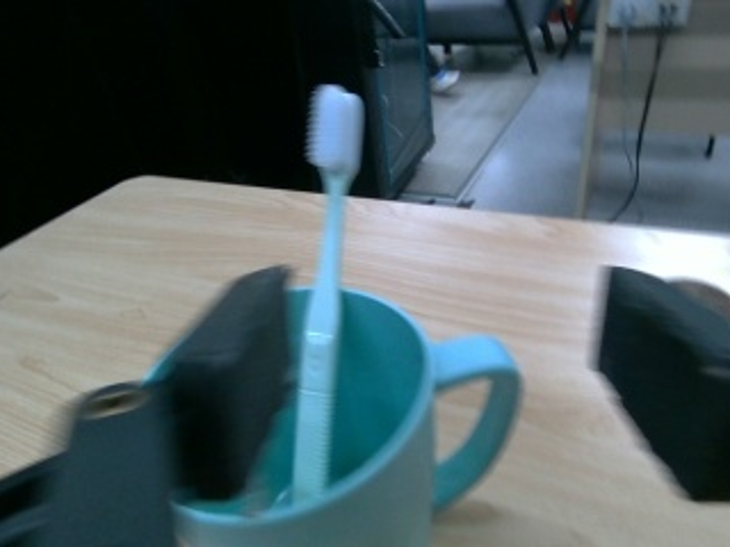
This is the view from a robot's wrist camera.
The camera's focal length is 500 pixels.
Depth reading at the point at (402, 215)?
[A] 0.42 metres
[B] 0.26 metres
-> A
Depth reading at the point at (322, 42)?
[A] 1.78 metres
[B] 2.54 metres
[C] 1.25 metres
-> C
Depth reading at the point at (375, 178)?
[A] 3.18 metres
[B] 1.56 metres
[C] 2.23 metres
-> B
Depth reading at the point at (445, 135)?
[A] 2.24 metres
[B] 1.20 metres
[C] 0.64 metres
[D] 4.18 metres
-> A
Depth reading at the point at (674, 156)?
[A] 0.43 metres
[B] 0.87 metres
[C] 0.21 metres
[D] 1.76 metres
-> D
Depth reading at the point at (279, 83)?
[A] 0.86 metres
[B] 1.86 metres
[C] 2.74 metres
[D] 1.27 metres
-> D
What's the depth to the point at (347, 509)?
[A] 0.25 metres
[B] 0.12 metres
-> B
